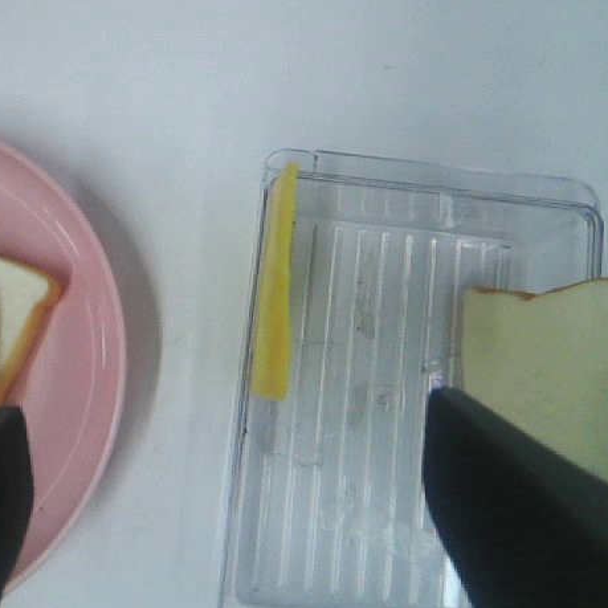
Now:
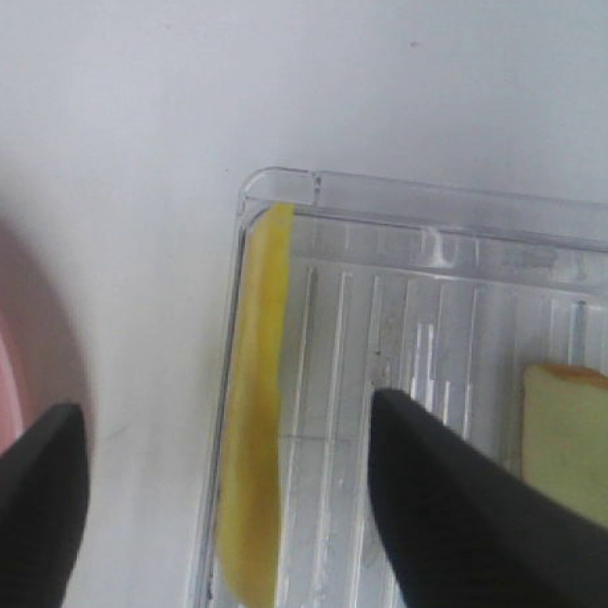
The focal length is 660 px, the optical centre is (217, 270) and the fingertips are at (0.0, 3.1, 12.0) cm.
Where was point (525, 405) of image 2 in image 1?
[463, 316]
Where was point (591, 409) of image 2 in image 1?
[507, 314]
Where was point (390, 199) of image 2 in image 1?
[365, 168]
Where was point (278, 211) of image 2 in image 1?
[289, 168]
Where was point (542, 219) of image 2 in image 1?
[479, 181]
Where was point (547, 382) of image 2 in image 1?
[478, 297]
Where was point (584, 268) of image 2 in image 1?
[509, 218]
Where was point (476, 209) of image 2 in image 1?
[432, 174]
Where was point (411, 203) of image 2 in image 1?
[384, 170]
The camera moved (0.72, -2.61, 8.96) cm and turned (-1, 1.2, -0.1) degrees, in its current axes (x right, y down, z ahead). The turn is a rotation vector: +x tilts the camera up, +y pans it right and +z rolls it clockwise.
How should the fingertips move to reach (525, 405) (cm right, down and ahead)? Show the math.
In image 1: (463, 316)
Lens distortion: small
Corrected for the turn = (463, 316) rotated by (1, -1.2, 0.1) degrees = (447, 305)
Parallax in y = 305 - 405 = -100 px
Pixels from centre = 305 - 270 = 35 px
Depth = (focal length * move down - pixels from centre * move ahead) / parallax = (660 * (-2.61) - 35 * 8.96) / (-100) = (-1722.6 - 313.6) / (-100) = -2036.2 / (-100) = 20.4 cm
Right of the camera: about 9.3 cm
Down from the camera: about 4.1 cm
From the fingertips = (right, down, depth) - fingertips = (9.3, 4.1, 20.4) - (0.0, 3.1, 12.0) = (9.3, 1.0, 8.4) cm
Would closing now pinch that exact spot? no
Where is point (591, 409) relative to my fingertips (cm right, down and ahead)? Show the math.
In image 1: (507, 314)
Lens distortion: small
Corrected for the turn = (507, 314) rotated by (1, -1.2, 0.1) degrees = (490, 303)
Parallax in y = 303 - 409 = -106 px
Pixels from centre = 303 - 270 = 33 px
Depth = (focal length * move down - pixels from centre * move ahead) / parallax = (660 * (-2.61) - 33 * 8.96) / (-106) = (-1722.6 - 295.68) / (-106) = -2018.28 / (-106) = 19.0 cm
Right of the camera = (x - centre x) * depth / focal length = (591 - 217) * 19.0 / 660 = 10.8 cm
Down from the camera = (y - centre y) * depth / focal length = (409 - 270) * 19.0 / 660 = 4.0 cm
From the fingertips = (right, down, depth) - fingertips = (10.8, 4.0, 19.0) - (0.0, 3.1, 12.0) = (10.8, 0.9, 7.0) cm
Would closing now pinch that exact spot? no
